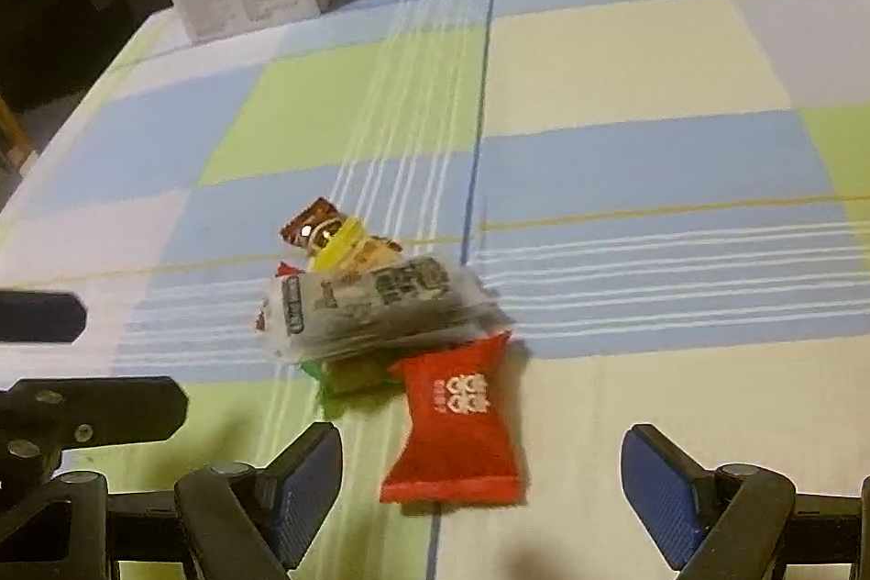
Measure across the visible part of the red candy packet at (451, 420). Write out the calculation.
True span ≈ 5.5 cm
Opposite edges: (451, 349), (451, 502)
Span in pixels = 502 - 349 = 153 px
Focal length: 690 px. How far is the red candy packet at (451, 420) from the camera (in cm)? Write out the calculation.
Distance = focal length × true span / span in pixels = 690 × 5.5 / 153 = 24.8 cm
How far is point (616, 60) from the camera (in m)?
0.401
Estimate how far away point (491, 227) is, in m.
0.324
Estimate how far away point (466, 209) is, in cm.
33.8
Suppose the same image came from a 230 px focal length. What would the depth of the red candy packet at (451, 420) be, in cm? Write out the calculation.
Distance = focal length × true span / span in pixels = 230 × 5.5 / 153 = 8.3 cm
